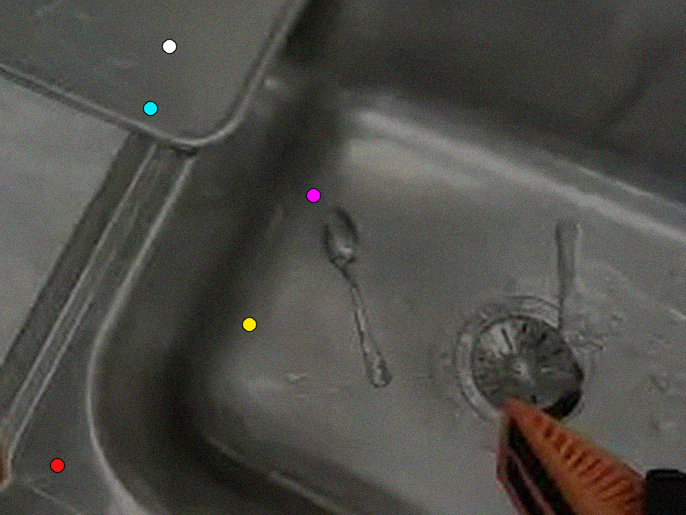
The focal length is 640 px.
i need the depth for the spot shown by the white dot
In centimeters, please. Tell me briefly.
37.8 cm from the camera.
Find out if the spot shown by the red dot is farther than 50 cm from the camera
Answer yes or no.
no
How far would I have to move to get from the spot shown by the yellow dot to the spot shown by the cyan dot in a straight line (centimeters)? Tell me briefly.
Looks like 23.9 cm.
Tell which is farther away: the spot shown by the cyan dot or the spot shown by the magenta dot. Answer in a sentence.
The spot shown by the magenta dot is further away.
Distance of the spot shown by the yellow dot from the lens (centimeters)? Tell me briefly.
Roughly 54.7 cm.
